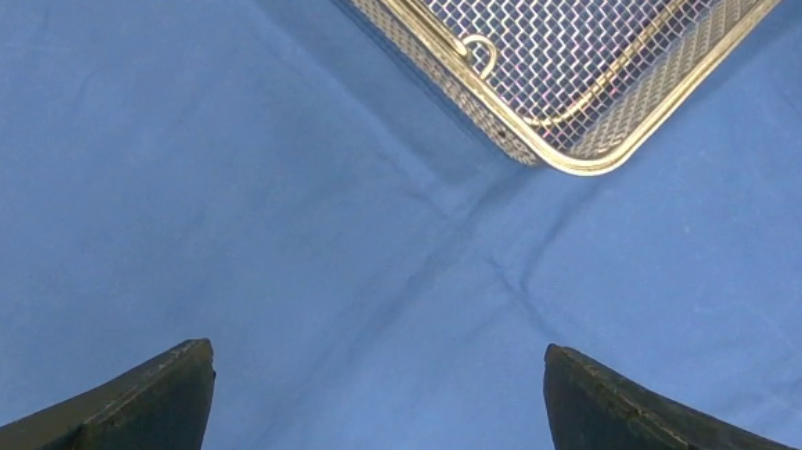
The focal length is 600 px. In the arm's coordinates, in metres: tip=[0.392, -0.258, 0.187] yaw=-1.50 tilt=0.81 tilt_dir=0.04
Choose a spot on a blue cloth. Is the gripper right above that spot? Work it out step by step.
Blue cloth: at (130, 161)
Where the gripper would land: (368, 299)
Gap right in the picture ≈ -0.118 m
Gap up in the picture ≈ 0.070 m
Picture right, in the arm's axes = (cos(yaw), sin(yaw)) = (cos(-1.50), sin(-1.50)) = (0.071, -0.997)
Picture up, in the arm's axes = (-sin(yaw), cos(yaw)) = (0.997, 0.071)
Move = gap right × picture right + gap up × picture up = -0.118 × (0.071, -0.997) + 0.070 × (0.997, 0.071) = (0.061, 0.123) m
Target = tip + move = (0.392, -0.258) + (0.061, 0.123) = (0.453, -0.135) m
Distance to move = √(0.061² + 0.123²) = 0.137 m
Lined up (within 0.02 m)? 0.137 ≥ 0.02, so no
